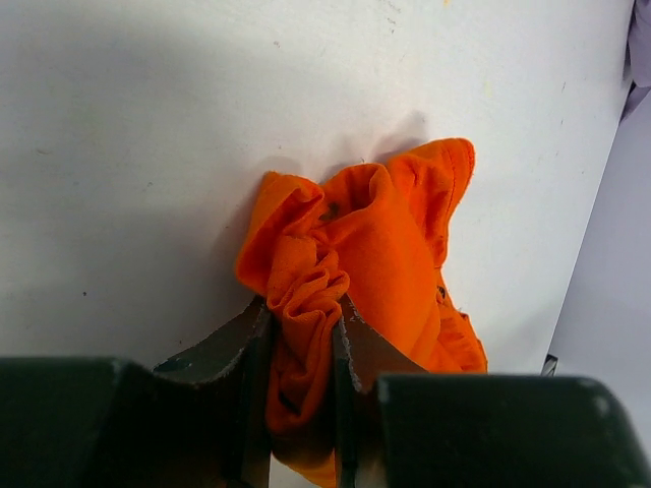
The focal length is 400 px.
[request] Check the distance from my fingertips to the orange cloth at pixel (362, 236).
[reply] 3.0 cm
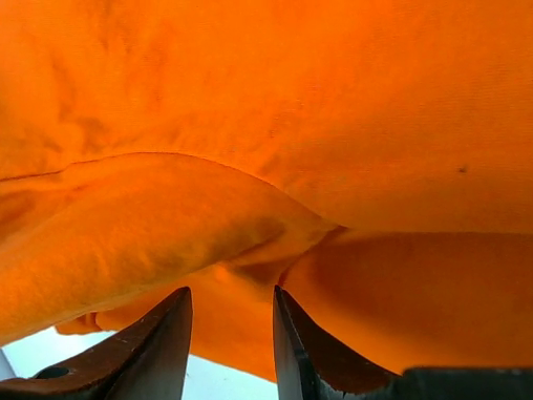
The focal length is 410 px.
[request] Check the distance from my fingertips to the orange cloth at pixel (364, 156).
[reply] 6.7 cm
